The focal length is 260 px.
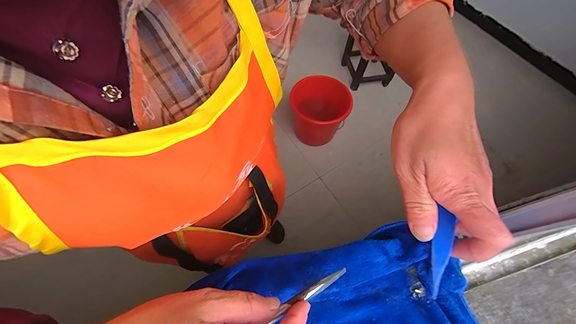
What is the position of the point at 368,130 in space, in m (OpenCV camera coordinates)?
(0.461, -0.178, 1.480)

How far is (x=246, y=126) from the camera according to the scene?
0.225 metres

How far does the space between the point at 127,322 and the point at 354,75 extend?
5.293ft

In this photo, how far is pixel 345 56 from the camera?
5.293ft

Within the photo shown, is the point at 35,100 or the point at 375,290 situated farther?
the point at 375,290

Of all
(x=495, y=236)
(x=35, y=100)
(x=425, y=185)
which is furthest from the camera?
(x=425, y=185)

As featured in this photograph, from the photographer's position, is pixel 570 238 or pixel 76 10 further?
pixel 570 238

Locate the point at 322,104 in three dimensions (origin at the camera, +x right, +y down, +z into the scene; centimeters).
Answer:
(17.9, -29.9, 133.5)

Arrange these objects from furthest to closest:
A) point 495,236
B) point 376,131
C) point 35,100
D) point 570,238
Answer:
point 376,131 > point 570,238 > point 495,236 > point 35,100

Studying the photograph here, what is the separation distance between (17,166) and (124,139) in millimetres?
63

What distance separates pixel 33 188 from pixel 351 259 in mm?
259

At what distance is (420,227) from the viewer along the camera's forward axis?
0.635ft

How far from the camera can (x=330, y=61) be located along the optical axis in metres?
1.729

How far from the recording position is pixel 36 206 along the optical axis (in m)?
0.170

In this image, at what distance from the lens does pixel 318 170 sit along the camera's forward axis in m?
1.377

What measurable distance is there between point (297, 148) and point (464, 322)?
3.935 feet

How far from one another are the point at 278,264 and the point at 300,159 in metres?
1.156

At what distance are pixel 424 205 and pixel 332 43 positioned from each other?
169.7 centimetres

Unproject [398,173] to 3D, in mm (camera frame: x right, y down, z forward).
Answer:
(86, 9, 203)

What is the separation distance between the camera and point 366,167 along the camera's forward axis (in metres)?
1.354

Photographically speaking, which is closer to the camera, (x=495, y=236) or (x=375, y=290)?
(x=495, y=236)

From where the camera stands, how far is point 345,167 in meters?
1.377

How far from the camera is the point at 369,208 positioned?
1.278 m
